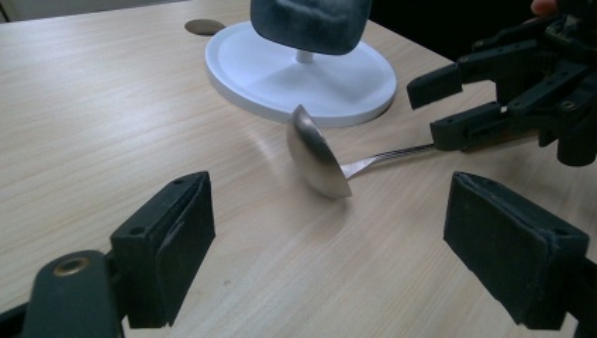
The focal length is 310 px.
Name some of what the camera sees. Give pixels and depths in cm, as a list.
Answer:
- ladle (320,155): 17.9 cm

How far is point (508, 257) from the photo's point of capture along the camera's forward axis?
70mm

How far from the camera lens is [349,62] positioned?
346 mm

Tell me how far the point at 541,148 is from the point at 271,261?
0.999 feet

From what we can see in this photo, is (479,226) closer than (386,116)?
Yes

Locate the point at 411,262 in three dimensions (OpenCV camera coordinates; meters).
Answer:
(0.073, 0.060, 0.194)

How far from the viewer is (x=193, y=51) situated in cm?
33.1

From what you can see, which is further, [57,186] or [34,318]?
[57,186]

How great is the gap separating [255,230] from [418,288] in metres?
0.10

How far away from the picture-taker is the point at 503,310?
0.18 metres

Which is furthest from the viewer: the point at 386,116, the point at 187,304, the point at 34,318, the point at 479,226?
the point at 386,116

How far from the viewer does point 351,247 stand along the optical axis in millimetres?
194

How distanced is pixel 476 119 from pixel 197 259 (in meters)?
0.18

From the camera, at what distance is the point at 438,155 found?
27.3cm

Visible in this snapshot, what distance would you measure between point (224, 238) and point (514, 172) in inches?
10.27

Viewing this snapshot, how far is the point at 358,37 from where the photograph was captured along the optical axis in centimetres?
26.2

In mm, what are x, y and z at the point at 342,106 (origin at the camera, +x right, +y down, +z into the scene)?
(42, -58, 284)

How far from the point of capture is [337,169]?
17.8 centimetres
